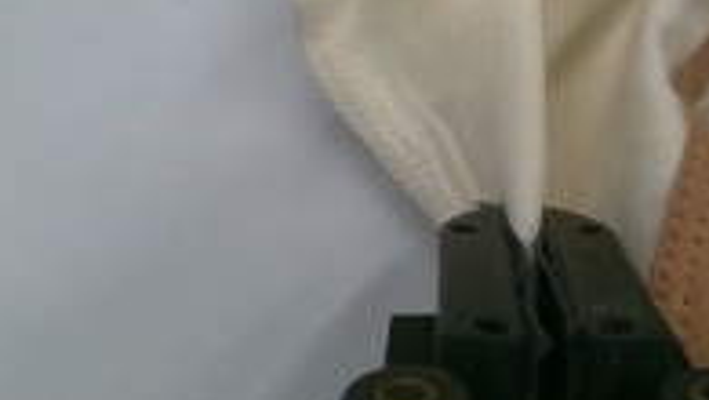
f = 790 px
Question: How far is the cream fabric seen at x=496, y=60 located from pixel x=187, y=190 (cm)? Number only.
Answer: 5.0

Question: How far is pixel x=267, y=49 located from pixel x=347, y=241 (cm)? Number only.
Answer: 3.4

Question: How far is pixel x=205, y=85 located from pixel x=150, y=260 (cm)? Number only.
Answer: 3.0

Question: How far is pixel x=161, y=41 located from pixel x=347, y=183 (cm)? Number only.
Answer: 4.1

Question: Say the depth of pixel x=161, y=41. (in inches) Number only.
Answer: 5.3

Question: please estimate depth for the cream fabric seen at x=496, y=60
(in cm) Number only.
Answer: 11.0

